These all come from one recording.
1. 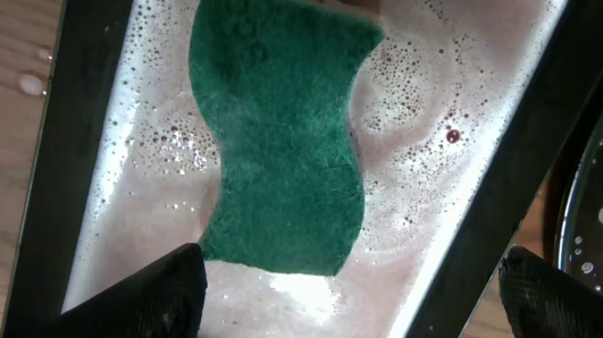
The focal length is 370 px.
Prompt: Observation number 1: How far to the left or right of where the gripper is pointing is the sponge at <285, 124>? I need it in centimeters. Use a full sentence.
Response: The lateral move that lines the hand up with the sponge at <285, 124> is 2.6 cm to the left.

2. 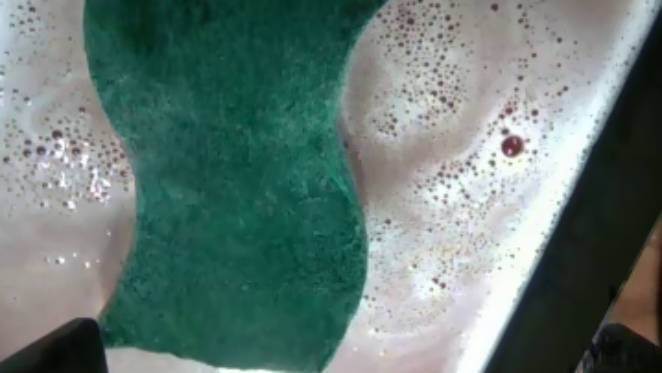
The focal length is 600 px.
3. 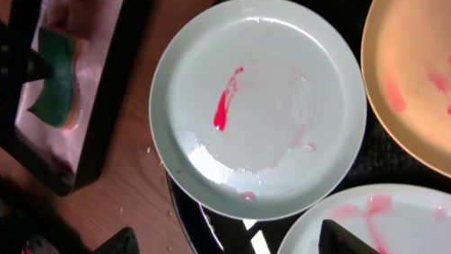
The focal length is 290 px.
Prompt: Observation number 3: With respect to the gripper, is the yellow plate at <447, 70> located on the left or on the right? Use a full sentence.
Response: With respect to the fingers, the yellow plate at <447, 70> is located on the right.

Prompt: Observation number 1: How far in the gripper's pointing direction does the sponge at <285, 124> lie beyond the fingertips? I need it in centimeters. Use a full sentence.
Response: The approach depth from the fingertips to the sponge at <285, 124> is about 6.2 cm.

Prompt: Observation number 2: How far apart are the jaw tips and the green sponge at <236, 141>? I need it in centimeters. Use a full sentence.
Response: The Euclidean distance from the gripper fingertips to the green sponge at <236, 141> is 6.9 cm.

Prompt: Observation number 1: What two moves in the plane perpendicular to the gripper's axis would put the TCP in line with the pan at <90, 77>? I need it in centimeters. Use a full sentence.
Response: Centering the claw on the pan at <90, 77> means moving it 11.2 cm to the left and 2.5 cm up.

